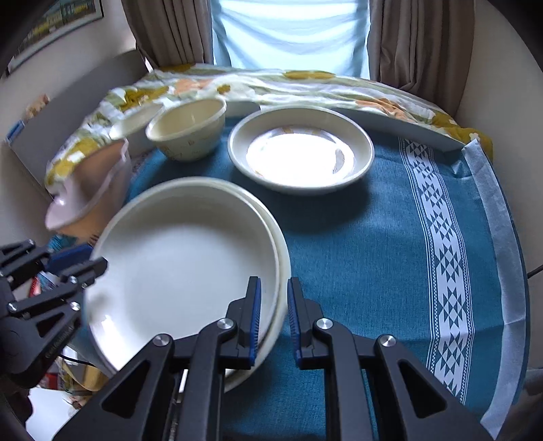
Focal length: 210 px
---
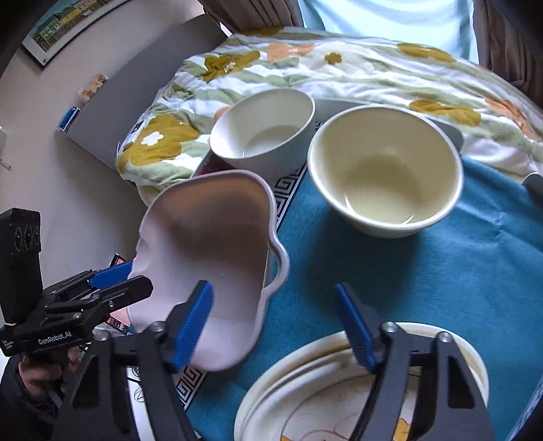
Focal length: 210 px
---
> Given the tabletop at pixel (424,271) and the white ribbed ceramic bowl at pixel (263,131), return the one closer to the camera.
The tabletop
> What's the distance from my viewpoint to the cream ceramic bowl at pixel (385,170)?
About 161 mm
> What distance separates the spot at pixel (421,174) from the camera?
About 138 mm
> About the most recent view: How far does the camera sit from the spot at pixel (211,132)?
About 200 mm
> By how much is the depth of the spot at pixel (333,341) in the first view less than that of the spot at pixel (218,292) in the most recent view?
117 mm
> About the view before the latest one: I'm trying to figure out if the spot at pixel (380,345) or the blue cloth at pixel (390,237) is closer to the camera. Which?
The spot at pixel (380,345)
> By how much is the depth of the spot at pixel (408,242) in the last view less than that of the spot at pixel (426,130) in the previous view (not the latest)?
97 mm
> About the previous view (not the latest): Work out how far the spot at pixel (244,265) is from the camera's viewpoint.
About 161 mm
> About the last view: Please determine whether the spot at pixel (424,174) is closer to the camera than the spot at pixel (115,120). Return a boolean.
True
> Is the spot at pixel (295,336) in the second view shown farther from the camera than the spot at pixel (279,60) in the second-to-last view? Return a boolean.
False
